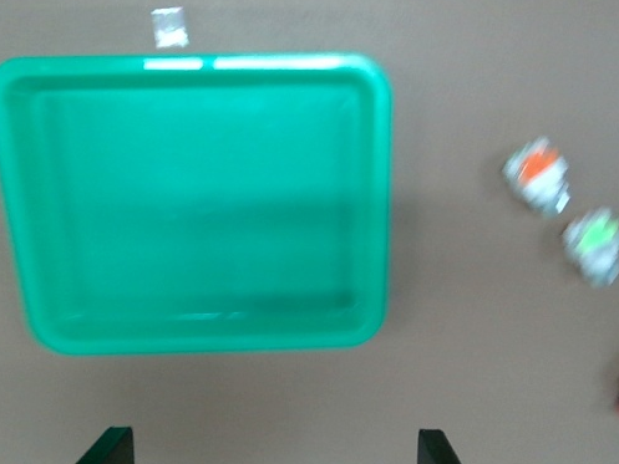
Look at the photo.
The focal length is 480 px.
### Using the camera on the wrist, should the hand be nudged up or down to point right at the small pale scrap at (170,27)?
Up.

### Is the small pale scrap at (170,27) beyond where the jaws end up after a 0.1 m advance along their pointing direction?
Yes.

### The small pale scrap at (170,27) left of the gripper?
Yes.

